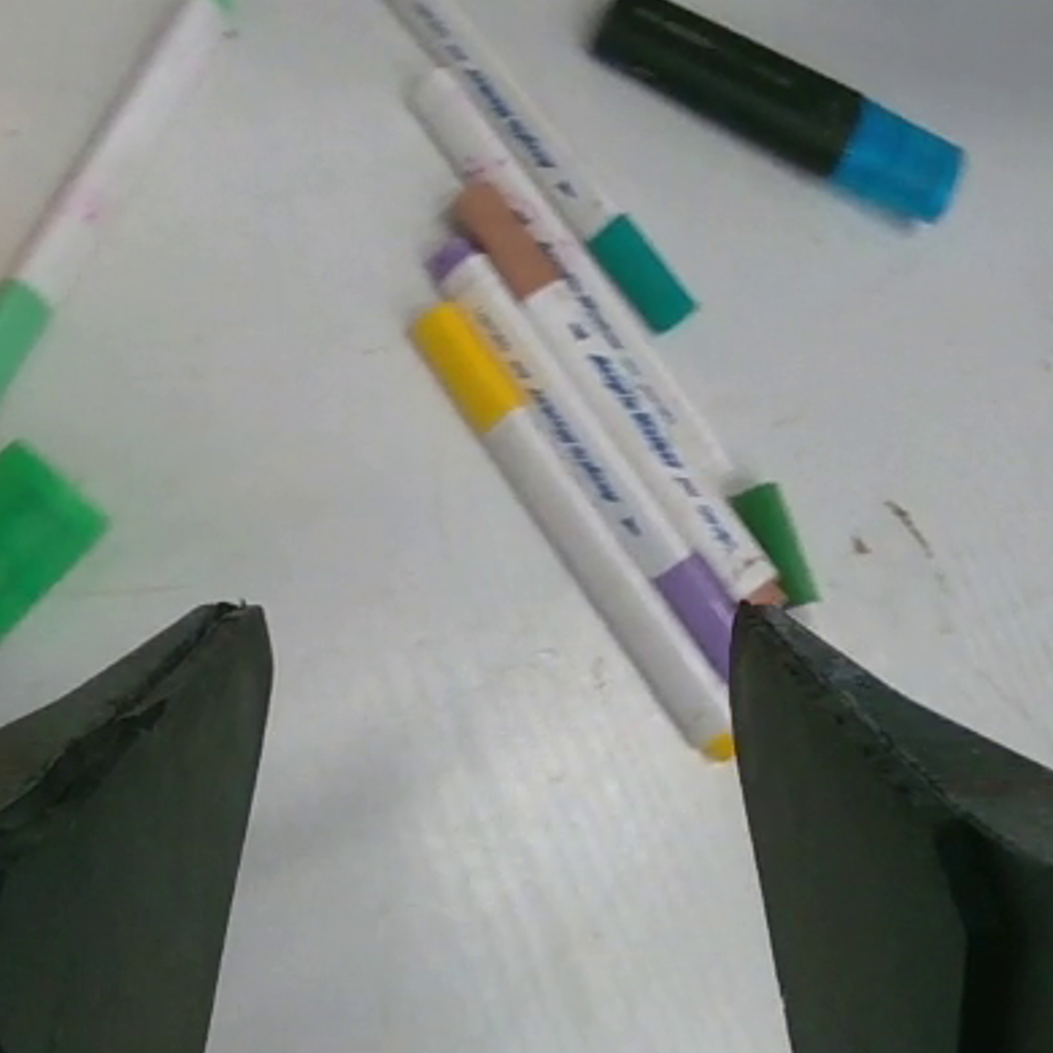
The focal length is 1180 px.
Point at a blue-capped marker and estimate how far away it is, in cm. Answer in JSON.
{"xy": [797, 112], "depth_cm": 30.6}
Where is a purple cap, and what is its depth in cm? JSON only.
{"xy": [695, 589], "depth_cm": 26.4}
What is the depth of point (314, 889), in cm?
23.4
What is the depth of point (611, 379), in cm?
27.3
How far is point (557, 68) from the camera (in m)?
0.31
